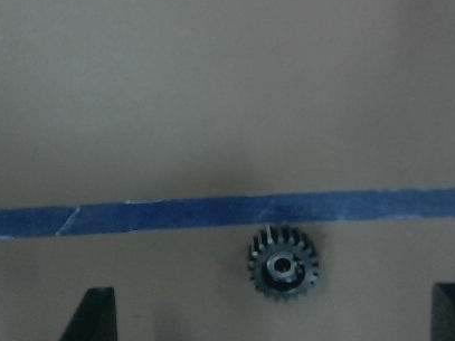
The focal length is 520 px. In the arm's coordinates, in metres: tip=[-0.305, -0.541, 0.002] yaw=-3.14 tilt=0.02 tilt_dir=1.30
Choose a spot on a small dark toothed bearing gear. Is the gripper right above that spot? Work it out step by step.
Small dark toothed bearing gear: at (283, 254)
Spot straight below the gripper: (269, 293)
Error right in the picture ≈ 0.004 m
Error up in the picture ≈ 0.012 m
Picture right, in the arm's axes = (cos(yaw), sin(yaw)) = (cos(-3.14), sin(-3.14)) = (-1.000, -0.002)
Picture up, in the arm's axes = (-sin(yaw), cos(yaw)) = (0.002, -1.000)
Move = error right * picture right + error up * picture up = 0.004 * (-1.000, -0.002) + 0.012 * (0.002, -1.000) = (-0.004, -0.012) m
Goal = tip + move = (-0.305, -0.541) + (-0.004, -0.012) = (-0.309, -0.553) m
Distance to move = sqrt((-0.004)^2 + (-0.012)^2) = 0.013 m
Lined up (within 0.02 m)? 0.013 < 0.02, so yes
